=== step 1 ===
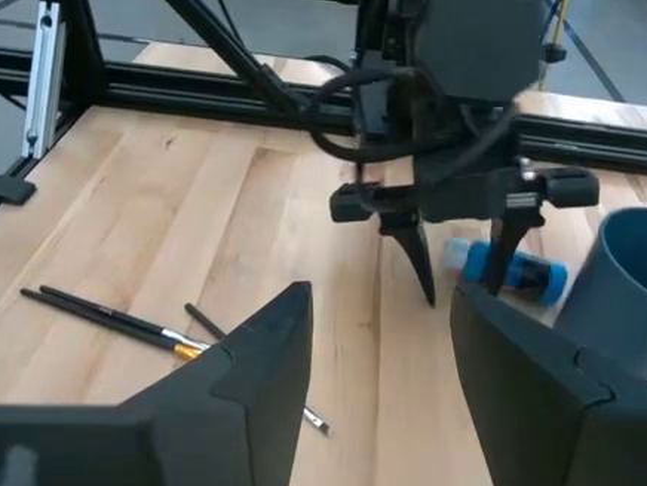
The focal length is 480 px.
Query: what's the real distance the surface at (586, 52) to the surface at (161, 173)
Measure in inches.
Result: ~133.7 inches
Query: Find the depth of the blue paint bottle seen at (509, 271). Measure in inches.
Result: 14.6 inches.
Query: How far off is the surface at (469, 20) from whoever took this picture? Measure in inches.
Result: 9.1 inches, roughly.
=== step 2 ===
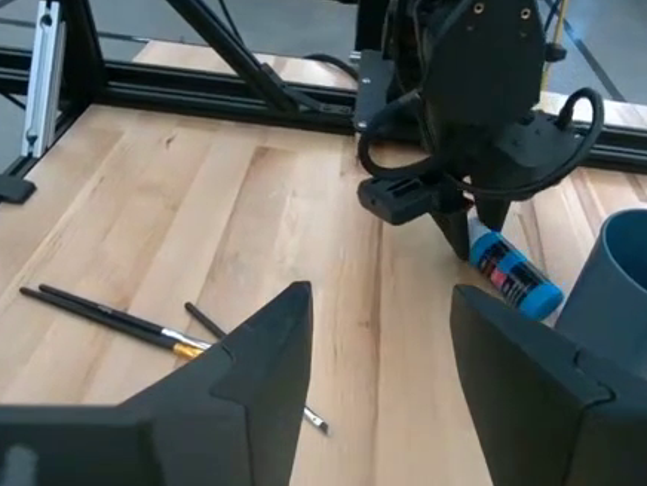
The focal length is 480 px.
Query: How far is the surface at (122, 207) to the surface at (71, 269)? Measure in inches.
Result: Somewhere around 3.0 inches.
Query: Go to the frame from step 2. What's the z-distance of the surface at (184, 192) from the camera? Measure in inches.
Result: Somewhere near 17.8 inches.
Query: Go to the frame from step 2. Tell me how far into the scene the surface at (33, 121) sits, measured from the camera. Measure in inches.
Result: It's about 18.9 inches away.
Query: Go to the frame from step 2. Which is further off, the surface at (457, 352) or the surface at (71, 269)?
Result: The surface at (71, 269) is more distant.
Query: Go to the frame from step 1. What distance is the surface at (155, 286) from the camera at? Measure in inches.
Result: Approximately 14.7 inches.
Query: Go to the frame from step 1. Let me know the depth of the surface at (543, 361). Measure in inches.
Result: Approximately 2.7 inches.
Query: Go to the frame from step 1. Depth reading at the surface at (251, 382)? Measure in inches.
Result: It's 2.5 inches away.
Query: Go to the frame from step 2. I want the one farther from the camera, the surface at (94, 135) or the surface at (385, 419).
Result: The surface at (94, 135) sits farther back.
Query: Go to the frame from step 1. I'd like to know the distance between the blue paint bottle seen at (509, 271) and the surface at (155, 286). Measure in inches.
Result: I'd say 10.8 inches.
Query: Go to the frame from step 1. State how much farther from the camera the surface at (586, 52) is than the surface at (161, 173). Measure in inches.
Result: Around 101.5 inches deeper.
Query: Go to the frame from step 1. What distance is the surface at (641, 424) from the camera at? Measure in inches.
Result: It's 1.9 inches away.
